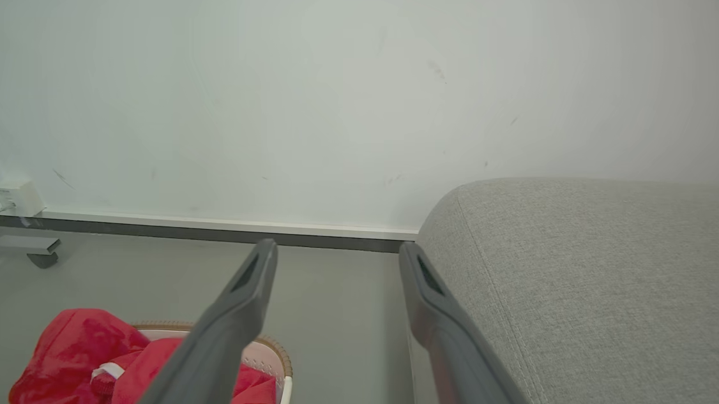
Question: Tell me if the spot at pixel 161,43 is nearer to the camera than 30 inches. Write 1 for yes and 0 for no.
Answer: 1

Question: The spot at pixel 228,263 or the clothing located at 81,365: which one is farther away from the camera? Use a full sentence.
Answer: Checking the spot at pixel 228,263 against the clothing located at 81,365, the farther from the camera turns out to be the spot at pixel 228,263.

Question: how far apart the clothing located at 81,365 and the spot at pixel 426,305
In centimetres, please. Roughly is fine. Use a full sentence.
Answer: The distance from the clothing located at 81,365 to the spot at pixel 426,305 is 51 centimetres.

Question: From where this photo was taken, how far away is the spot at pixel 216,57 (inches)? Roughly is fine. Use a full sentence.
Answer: From where the picture was taken, the spot at pixel 216,57 is about 24 inches away.

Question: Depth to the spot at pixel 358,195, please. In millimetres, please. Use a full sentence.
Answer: The estimated depth of the spot at pixel 358,195 from the camera is 739 millimetres.

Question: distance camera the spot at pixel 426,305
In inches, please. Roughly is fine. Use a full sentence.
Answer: From where the picture was taken, the spot at pixel 426,305 is about 3 inches away.

